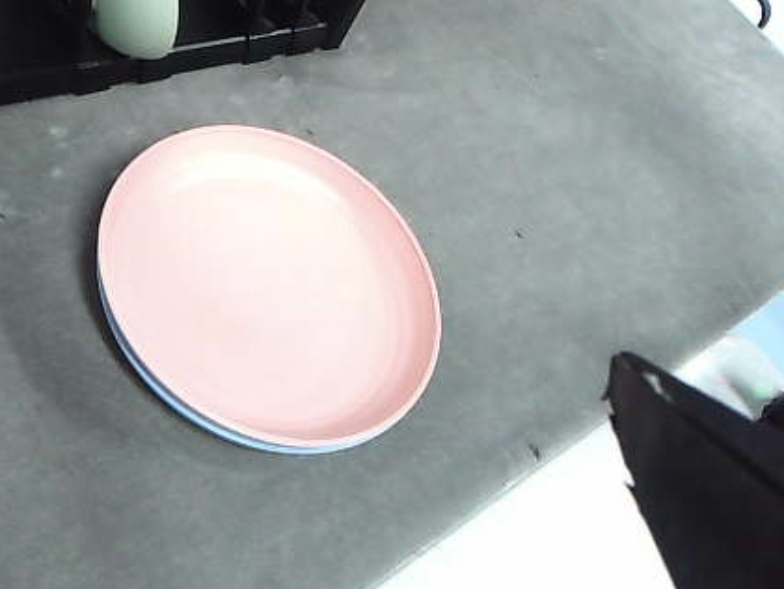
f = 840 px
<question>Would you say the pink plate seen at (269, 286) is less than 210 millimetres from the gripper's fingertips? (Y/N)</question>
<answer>N</answer>
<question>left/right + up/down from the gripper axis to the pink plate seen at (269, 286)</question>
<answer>left by 15 millimetres and down by 158 millimetres</answer>
